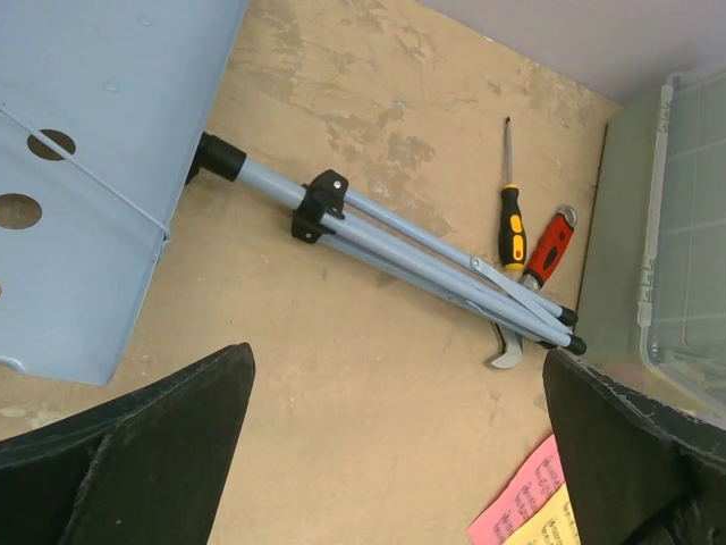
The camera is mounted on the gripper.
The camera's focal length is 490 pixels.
left or right for the yellow-and-black screwdriver at 509,218
Format: JSON
Answer:
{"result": "right"}
How far away along the pointing direction is the yellow-and-black screwdriver at 509,218 from the gripper fingertips (centimetres)? Format: JSON
Answer:
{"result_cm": 33.9}
